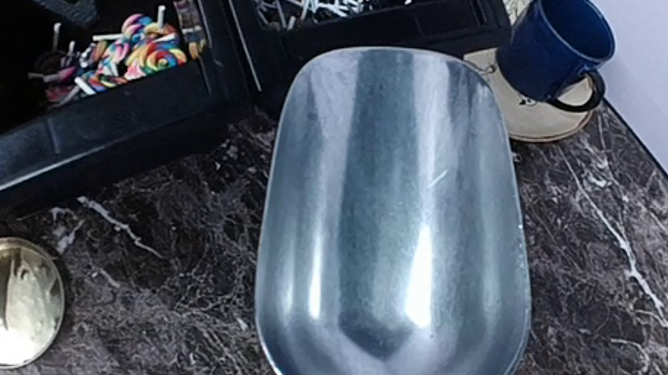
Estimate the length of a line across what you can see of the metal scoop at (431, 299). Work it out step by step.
Real size ≈ 5.6 cm
Opposite edges: (257, 299), (529, 299)
Size in the image = 529 - 257 = 272 px
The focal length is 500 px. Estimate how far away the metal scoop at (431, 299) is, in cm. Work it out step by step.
Depth = focal length × real size / size in the image = 500 × 5.6 / 272 = 10.3 cm
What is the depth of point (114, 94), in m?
0.16
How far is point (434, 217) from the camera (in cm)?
11.8
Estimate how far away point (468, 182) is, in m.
0.12
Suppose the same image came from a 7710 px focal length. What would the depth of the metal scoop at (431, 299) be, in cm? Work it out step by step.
Depth = focal length × real size / size in the image = 7710 × 5.6 / 272 = 158.7 cm
